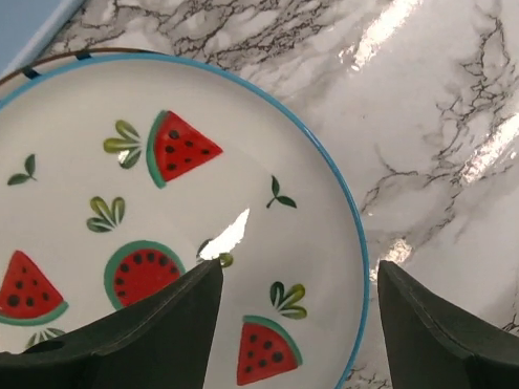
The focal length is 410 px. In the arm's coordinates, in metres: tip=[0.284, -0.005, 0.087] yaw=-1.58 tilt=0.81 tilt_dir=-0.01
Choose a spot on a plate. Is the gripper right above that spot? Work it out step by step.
Plate: pixel (130, 167)
Spot straight below the gripper: (303, 249)
Error right in the picture ≈ -0.082 m
Error up in the picture ≈ 0.041 m
Picture right, in the arm's axes = (cos(yaw), sin(yaw)) = (cos(-1.58), sin(-1.58)) = (-0.009, -1.000)
Picture up, in the arm's axes = (-sin(yaw), cos(yaw)) = (1.000, -0.009)
Move = error right * picture right + error up * picture up = -0.082 * (-0.009, -1.000) + 0.041 * (1.000, -0.009) = (0.042, 0.082) m
Goal = tip + move = (0.284, -0.005) + (0.042, 0.082) = (0.326, 0.077) m
Distance to move = sqrt(0.042^2 + 0.082^2) = 0.092 m
Lined up (within 0.02 m)? 0.092 >= 0.02, so no
